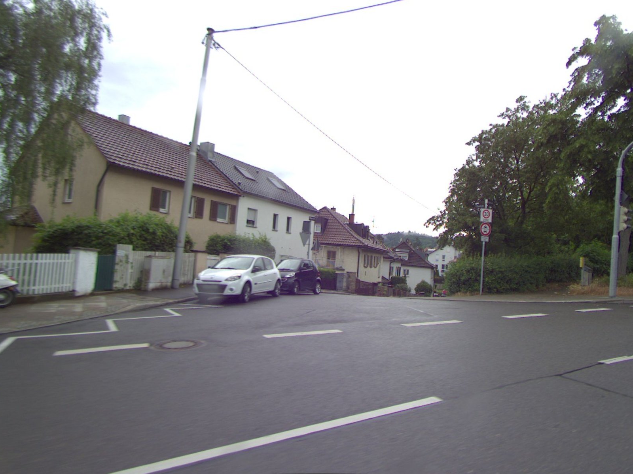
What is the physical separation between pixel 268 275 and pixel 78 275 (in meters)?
5.80

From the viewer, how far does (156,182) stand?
1867 cm

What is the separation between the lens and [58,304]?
9442mm

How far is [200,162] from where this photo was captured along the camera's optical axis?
23.5 meters

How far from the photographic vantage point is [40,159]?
12.6m

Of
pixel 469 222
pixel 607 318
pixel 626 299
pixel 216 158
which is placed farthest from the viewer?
pixel 216 158

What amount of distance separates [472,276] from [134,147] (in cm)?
1720

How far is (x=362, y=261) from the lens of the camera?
36595 mm

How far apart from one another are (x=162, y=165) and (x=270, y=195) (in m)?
7.98

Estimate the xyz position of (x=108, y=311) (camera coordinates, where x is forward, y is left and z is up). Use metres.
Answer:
(9.12, 4.86, -1.67)

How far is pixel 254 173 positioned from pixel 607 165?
20.9 meters

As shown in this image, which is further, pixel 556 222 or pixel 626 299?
pixel 556 222

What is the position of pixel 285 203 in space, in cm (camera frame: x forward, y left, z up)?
(2696, 213, 221)

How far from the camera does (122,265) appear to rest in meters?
12.4

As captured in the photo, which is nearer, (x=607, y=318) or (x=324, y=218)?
(x=607, y=318)

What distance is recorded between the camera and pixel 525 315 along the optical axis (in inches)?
355

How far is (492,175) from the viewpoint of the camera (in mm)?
20942

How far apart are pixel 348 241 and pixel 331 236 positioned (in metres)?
1.86

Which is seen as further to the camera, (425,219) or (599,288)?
(425,219)

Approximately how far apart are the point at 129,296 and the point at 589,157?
60.3ft

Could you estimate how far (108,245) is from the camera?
39.9ft

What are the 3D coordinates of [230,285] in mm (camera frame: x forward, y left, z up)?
(11794, 2606, -1402)

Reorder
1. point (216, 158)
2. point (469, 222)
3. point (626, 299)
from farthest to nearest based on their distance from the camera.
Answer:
1. point (216, 158)
2. point (469, 222)
3. point (626, 299)
